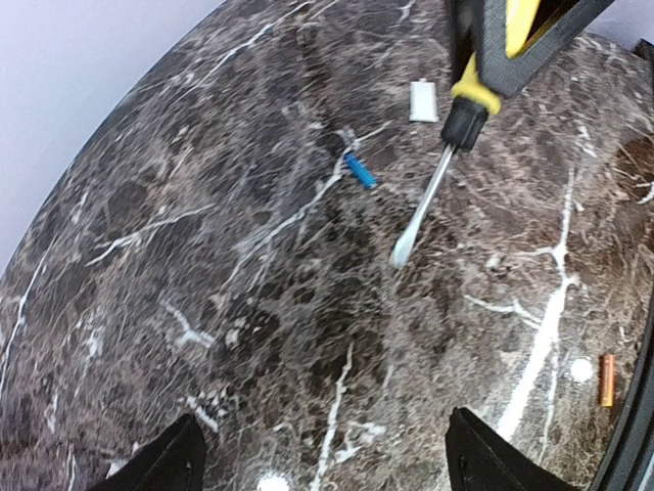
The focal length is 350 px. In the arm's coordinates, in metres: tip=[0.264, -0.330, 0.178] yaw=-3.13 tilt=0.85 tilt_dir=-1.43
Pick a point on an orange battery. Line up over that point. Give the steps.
Orange battery: pixel (607, 394)
Going straight down, the gripper lands at: (358, 408)
Error right in the image ≈ 0.206 m
Error up in the image ≈ -0.019 m (measured in the arm's xy plane; from this camera angle, the point appears above the landing spot)
Image right, in the arm's axes = (cos(yaw), sin(yaw)) = (cos(-3.13), sin(-3.13)) = (-1.000, -0.012)
Image up, in the arm's axes = (-sin(yaw), cos(yaw)) = (0.012, -1.000)
Move = error right · image right + error up · image up = 0.206 · (-1.000, -0.012) + (-0.019) · (0.012, -1.000) = (-0.206, 0.017) m
Target = tip + move = (0.264, -0.330) + (-0.206, 0.017) = (0.058, -0.313) m
Length of the move = √((-0.206)² + 0.017²) = 0.207 m
Lined up before moving (within 0.02 m)? 0.207 ≥ 0.02, so no
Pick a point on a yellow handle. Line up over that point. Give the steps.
Yellow handle: pixel (521, 12)
Going straight down, the gripper lands at: (358, 408)
Error right in the image ≈ 0.079 m
Error up in the image ≈ 0.122 m
Image right, in the arm's axes = (cos(yaw), sin(yaw)) = (cos(-3.13), sin(-3.13)) = (-1.000, -0.012)
Image up, in the arm's axes = (-sin(yaw), cos(yaw)) = (0.012, -1.000)
Move = error right · image right + error up · image up = 0.079 · (-1.000, -0.012) + 0.122 · (0.012, -1.000) = (-0.078, -0.123) m
Target = tip + move = (0.264, -0.330) + (-0.078, -0.123) = (0.186, -0.453) m
Length of the move = √((-0.078)² + (-0.123)²) = 0.146 m
Lined up before moving (within 0.02 m)? 0.146 ≥ 0.02, so no
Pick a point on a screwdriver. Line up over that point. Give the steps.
Screwdriver: pixel (475, 101)
Going straight down, the gripper lands at: (358, 408)
Error right in the image ≈ 0.057 m
Error up in the image ≈ 0.098 m
Image right, in the arm's axes = (cos(yaw), sin(yaw)) = (cos(-3.13), sin(-3.13)) = (-1.000, -0.012)
Image up, in the arm's axes = (-sin(yaw), cos(yaw)) = (0.012, -1.000)
Move = error right · image right + error up · image up = 0.057 · (-1.000, -0.012) + 0.098 · (0.012, -1.000) = (-0.056, -0.099) m
Target = tip + move = (0.264, -0.330) + (-0.056, -0.099) = (0.208, -0.429) m
Length of the move = √((-0.056)² + (-0.099)²) = 0.114 m
Lined up before moving (within 0.02 m)? 0.114 ≥ 0.02, so no
